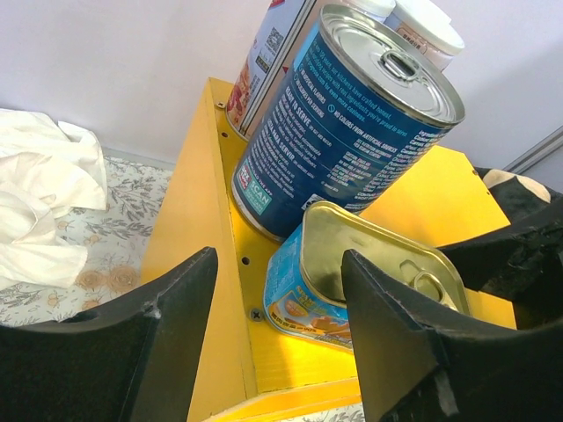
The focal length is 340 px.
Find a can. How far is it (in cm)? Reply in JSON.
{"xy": [361, 107], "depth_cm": 13.8}
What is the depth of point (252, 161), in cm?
19.0
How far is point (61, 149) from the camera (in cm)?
52.4
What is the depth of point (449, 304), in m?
0.167
